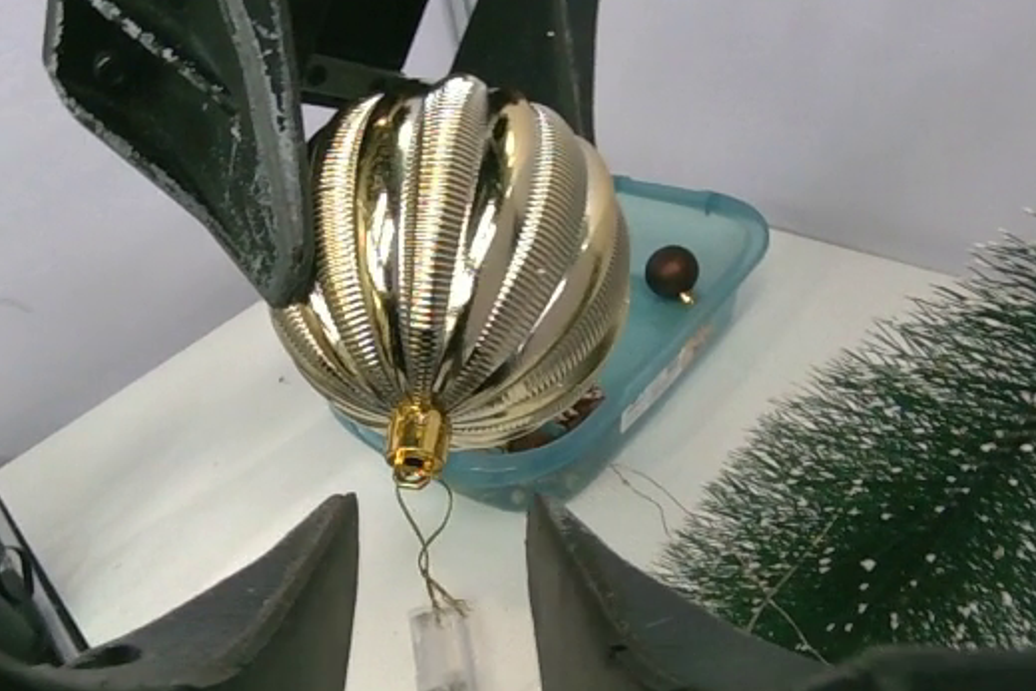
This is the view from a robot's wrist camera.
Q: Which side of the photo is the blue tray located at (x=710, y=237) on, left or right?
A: Right.
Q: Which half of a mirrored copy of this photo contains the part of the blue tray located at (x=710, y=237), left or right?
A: Left.
